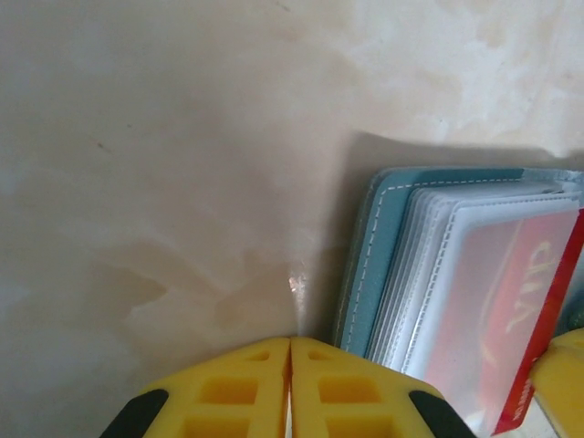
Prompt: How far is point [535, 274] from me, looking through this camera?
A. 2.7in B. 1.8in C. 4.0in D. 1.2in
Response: C. 4.0in

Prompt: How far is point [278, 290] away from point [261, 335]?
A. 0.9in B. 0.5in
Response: B. 0.5in

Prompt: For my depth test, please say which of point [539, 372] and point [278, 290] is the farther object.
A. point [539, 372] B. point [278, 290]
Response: A. point [539, 372]

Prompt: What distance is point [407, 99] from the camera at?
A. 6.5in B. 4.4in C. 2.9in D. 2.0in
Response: C. 2.9in

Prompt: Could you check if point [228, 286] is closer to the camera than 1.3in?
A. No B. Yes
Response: A. No

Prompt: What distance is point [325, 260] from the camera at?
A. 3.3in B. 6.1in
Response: A. 3.3in

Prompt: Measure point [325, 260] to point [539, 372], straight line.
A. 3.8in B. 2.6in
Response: A. 3.8in

